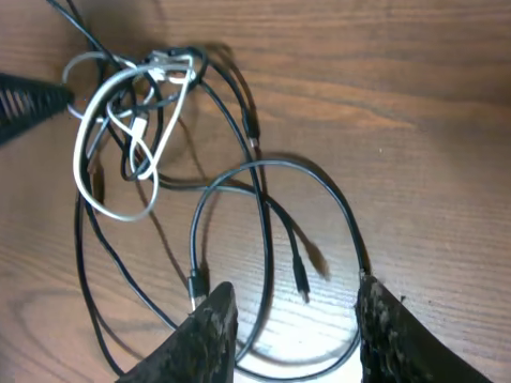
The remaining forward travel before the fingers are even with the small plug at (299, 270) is 6 in.
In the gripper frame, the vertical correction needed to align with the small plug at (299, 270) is 4 in down.
